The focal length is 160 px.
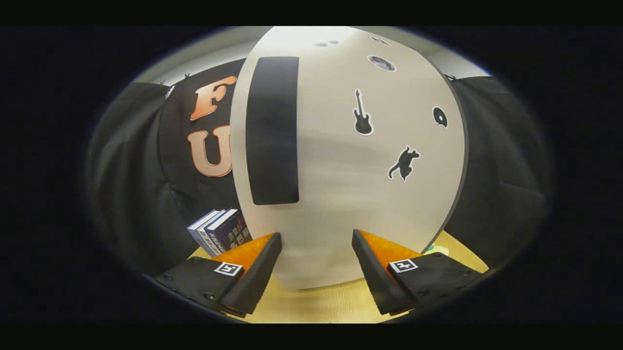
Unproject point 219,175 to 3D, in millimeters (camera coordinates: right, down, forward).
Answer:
(-472, -32, 682)

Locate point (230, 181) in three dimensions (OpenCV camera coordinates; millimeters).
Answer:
(-412, -1, 697)

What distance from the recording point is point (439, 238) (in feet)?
1.918

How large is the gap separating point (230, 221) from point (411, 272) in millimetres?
458

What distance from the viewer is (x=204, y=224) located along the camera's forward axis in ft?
1.099

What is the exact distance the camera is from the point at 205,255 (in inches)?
19.03

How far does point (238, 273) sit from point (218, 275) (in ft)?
0.043

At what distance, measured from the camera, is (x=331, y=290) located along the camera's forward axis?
1.299 ft

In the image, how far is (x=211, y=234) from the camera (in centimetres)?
31.6

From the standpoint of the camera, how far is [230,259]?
0.090m

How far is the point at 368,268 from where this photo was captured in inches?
3.87

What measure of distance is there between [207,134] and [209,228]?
0.565 m

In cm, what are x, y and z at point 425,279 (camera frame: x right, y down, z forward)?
(6.0, 6.1, 5.4)

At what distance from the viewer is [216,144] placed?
635 mm

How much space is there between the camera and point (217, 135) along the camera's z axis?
2.047ft
